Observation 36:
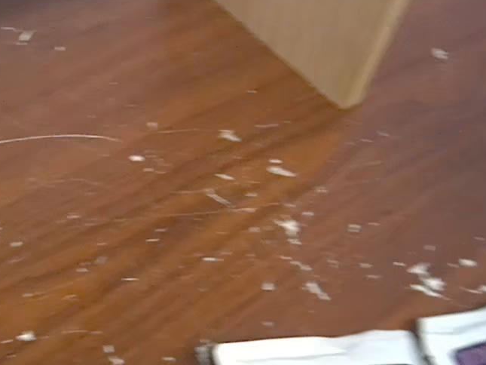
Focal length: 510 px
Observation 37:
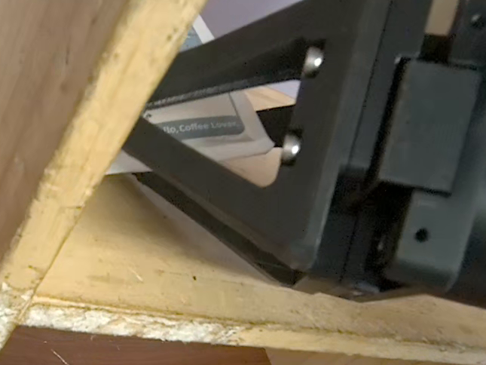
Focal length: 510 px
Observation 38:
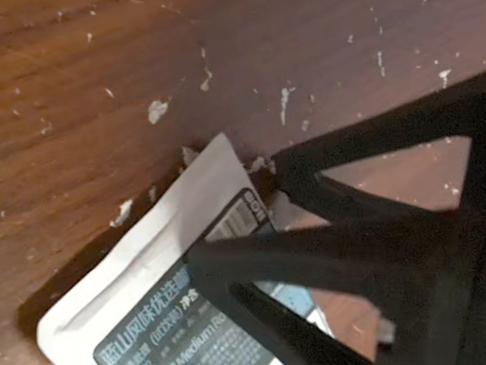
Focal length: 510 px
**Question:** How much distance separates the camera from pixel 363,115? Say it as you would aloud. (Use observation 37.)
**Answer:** Fourteen centimetres.

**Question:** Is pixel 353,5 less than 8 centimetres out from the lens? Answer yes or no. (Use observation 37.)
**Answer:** No.

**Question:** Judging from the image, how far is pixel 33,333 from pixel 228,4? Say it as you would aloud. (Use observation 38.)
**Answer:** Thirteen centimetres.

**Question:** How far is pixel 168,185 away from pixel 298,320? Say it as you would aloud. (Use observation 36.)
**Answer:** Nine centimetres.

